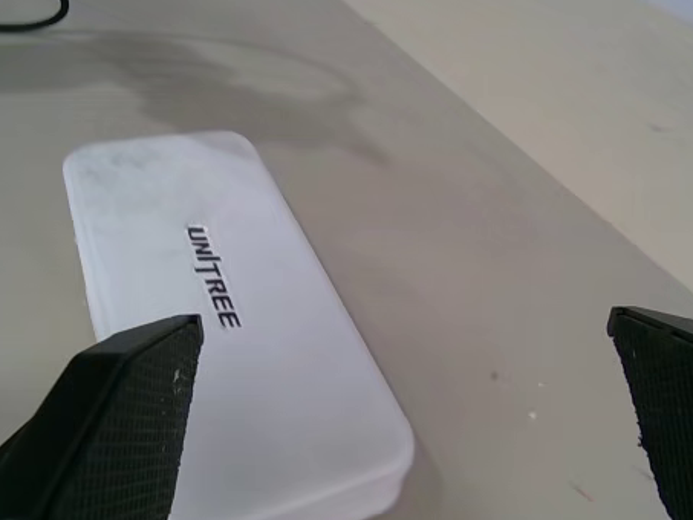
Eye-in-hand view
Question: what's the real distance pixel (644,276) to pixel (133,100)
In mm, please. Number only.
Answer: 272

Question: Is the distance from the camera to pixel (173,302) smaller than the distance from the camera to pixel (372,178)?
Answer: Yes

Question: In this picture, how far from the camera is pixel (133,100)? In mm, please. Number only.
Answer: 321

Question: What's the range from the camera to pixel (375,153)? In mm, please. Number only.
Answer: 322

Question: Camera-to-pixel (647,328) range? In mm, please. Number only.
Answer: 89

